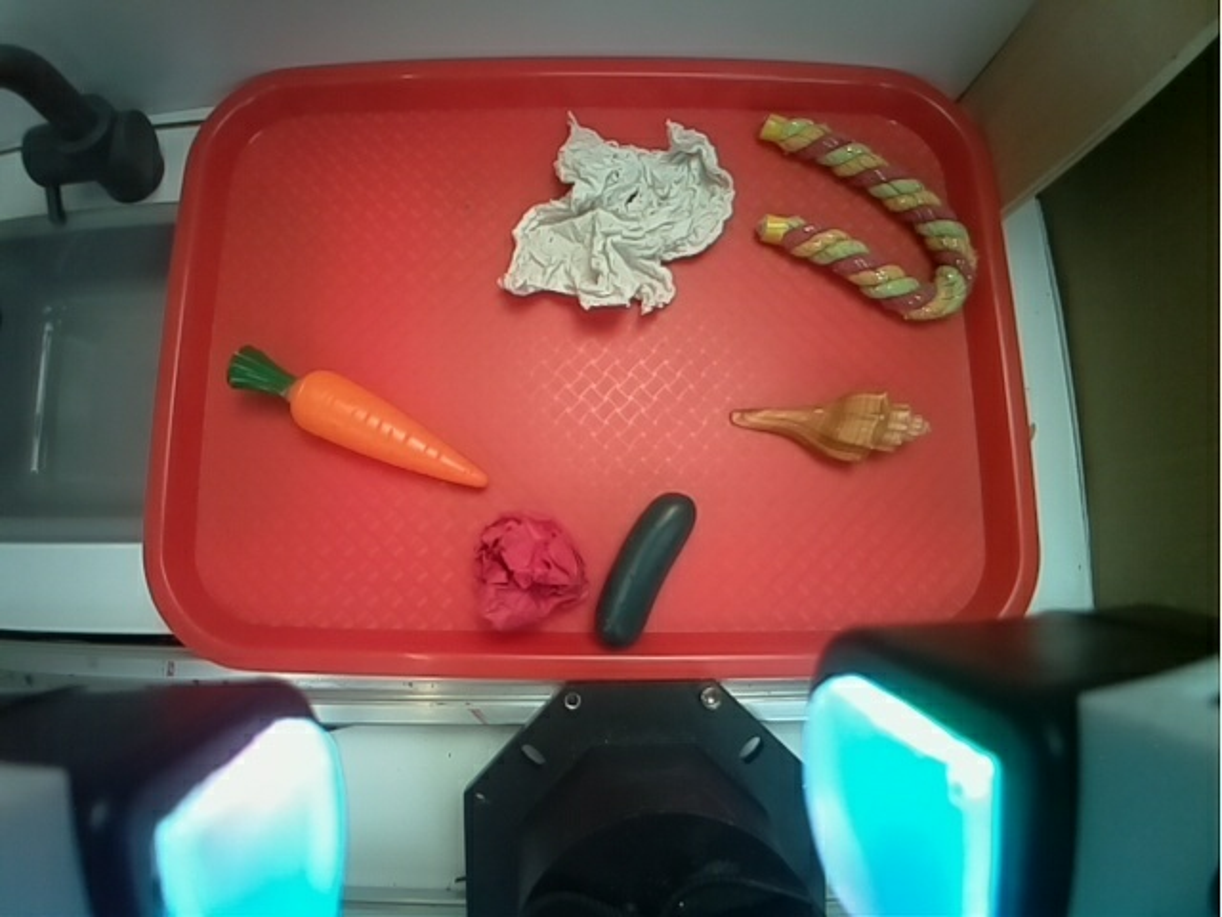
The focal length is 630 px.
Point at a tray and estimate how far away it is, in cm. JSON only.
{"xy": [268, 191], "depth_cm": 30.8}
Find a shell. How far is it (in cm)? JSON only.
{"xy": [844, 426], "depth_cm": 27.3}
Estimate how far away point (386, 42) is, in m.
0.299
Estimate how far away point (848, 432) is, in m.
0.272
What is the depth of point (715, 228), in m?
0.299
